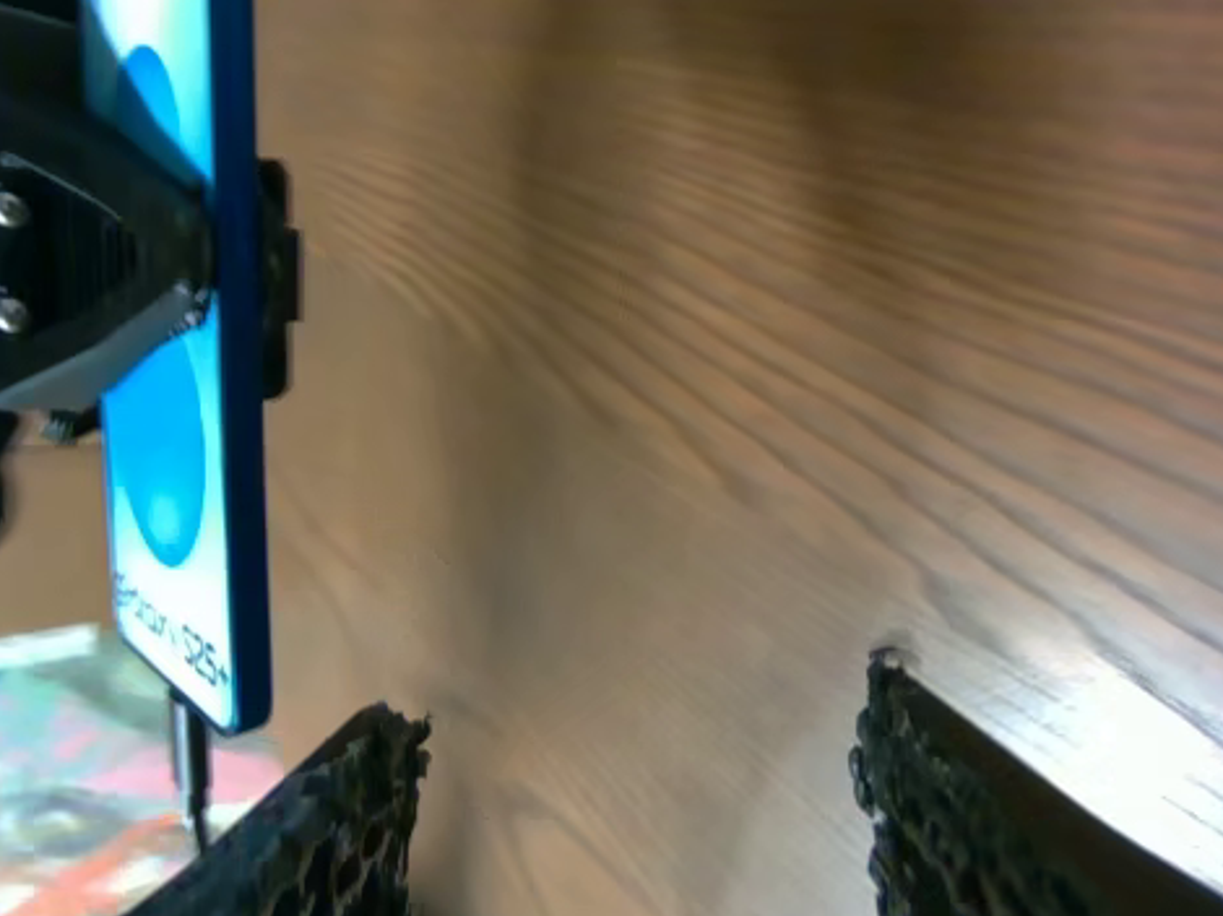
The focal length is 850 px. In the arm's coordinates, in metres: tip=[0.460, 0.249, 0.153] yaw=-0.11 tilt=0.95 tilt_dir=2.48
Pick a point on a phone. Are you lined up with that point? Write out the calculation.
Phone: pixel (178, 482)
Going straight down, the gripper lands at: (1136, 607)
Error right in the image ≈ -0.110 m
Error up in the image ≈ 0.029 m
Image right, in the arm's axes = (cos(yaw), sin(yaw)) = (cos(-0.11), sin(-0.11)) = (0.994, -0.110)
Image up, in the arm's axes = (-sin(yaw), cos(yaw)) = (0.110, 0.994)
Move = error right × image right + error up × image up = -0.110 × (0.994, -0.110) + 0.029 × (0.110, 0.994) = (-0.106, 0.041) m
New position = tip + move = (0.460, 0.249) + (-0.106, 0.041) = (0.354, 0.290) m
Distance to move = √((-0.106)² + 0.041²) = 0.114 m
Lined up (within 0.02 m)? 0.114 ≥ 0.02, so no
